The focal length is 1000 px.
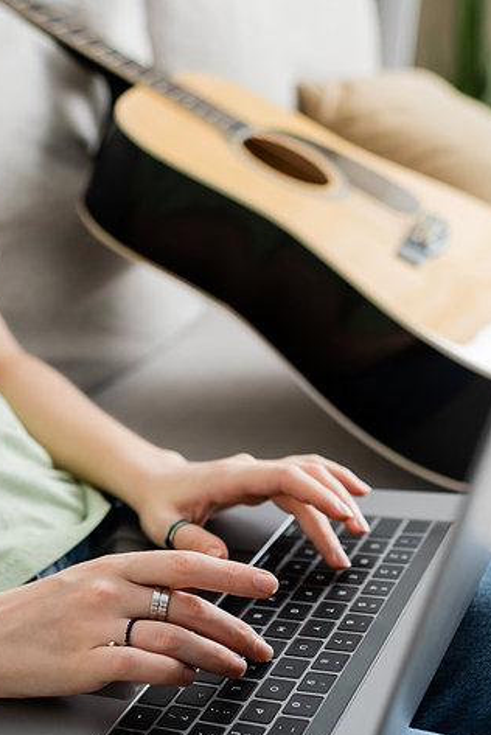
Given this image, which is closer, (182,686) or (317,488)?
(182,686)

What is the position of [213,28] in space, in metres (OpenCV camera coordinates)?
(-0.05, -0.51, 1.54)

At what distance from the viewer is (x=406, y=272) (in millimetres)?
1145

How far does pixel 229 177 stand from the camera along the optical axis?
1176 mm

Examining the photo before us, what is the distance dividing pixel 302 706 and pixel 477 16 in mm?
2893

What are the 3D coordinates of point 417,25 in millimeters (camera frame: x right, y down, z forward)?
(564, -1118, 3344)

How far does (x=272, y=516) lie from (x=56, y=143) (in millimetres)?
595

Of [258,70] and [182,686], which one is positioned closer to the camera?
[182,686]

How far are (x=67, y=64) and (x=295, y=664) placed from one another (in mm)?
866

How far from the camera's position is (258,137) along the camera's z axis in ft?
4.31

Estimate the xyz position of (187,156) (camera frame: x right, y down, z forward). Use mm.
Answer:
(-67, -244, 1180)

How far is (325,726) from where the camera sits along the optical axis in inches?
21.5

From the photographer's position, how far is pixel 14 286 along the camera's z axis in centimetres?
111

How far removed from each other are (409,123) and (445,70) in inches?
68.3

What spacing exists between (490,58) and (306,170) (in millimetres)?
2067

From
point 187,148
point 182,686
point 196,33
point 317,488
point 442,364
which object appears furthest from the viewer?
point 196,33

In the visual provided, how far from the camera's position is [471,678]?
709 mm

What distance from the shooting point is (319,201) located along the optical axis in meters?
1.23

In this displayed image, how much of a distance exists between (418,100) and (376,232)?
2.19 ft

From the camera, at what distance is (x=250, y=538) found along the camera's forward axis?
777 millimetres

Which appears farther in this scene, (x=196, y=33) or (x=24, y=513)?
(x=196, y=33)

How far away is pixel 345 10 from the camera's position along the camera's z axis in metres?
1.98

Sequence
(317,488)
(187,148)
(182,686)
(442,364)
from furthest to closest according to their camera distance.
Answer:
(187,148), (442,364), (317,488), (182,686)
